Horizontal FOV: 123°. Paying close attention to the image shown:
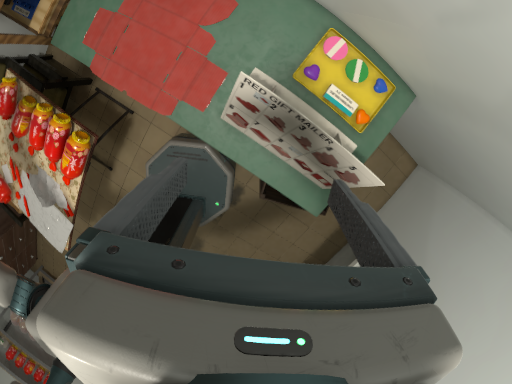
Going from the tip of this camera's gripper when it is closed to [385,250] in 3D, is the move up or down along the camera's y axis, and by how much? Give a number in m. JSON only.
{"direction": "down", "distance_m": 0.041}

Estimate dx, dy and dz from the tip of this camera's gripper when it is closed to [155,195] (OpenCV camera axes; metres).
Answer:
(-0.064, 0.012, -0.073)

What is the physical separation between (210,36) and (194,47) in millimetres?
60

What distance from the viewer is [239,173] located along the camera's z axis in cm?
163.1

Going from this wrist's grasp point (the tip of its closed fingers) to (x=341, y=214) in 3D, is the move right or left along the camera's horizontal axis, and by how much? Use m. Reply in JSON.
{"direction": "right", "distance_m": 0.063}

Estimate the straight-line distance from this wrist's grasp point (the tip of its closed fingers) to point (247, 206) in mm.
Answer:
1533

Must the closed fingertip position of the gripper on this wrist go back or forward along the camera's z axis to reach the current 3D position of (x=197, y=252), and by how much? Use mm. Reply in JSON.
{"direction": "back", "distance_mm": 131}

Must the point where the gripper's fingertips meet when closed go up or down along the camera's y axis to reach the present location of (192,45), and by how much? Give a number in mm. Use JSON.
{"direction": "up", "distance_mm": 442}

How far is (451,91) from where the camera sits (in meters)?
0.454

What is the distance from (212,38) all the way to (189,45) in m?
0.075

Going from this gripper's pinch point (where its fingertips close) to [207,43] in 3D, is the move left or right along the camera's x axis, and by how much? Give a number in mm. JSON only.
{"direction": "left", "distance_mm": 152}

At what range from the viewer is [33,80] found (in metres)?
0.833

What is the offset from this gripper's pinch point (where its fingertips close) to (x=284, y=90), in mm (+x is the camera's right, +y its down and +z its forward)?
(84, -301, 476)

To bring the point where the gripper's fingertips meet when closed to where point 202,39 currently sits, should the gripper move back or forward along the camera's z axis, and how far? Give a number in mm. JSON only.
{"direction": "forward", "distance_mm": 410}

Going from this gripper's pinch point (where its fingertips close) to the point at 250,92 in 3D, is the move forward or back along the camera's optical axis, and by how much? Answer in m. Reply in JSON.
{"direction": "forward", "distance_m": 0.279}

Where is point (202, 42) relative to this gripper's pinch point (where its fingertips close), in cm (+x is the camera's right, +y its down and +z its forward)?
(-16.7, -44.8, 41.4)

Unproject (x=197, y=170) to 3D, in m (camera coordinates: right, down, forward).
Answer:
(-0.338, -0.124, 1.351)

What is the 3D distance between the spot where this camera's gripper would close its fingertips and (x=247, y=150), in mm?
576

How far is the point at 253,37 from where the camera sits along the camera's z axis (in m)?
0.618

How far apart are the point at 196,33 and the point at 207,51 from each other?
7.3 centimetres
